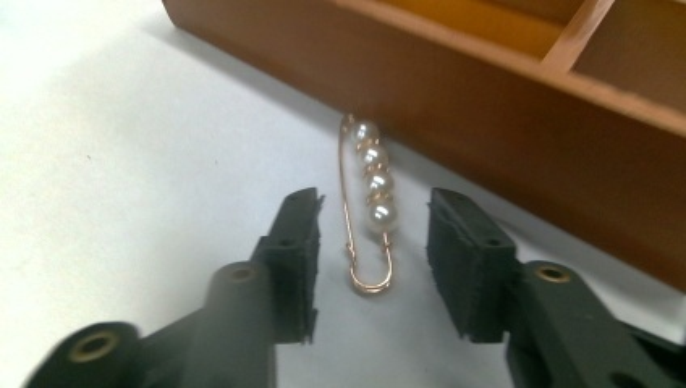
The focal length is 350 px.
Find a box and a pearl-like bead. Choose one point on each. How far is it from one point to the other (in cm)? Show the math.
Box: at (528, 88), depth ≈ 9.3 cm
Pearl-like bead: at (382, 217), depth ≈ 12.3 cm
Difference in the image plane ≈ 5.1 cm
Depth difference = 12.3 - 9.3 = 3.0 cm
Distance = √(difference in the image plane² + depth difference²) = √(5.1² + 3.0²) = 5.9 cm
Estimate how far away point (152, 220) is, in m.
0.13
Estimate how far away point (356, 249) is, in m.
0.12
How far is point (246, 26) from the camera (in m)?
0.16
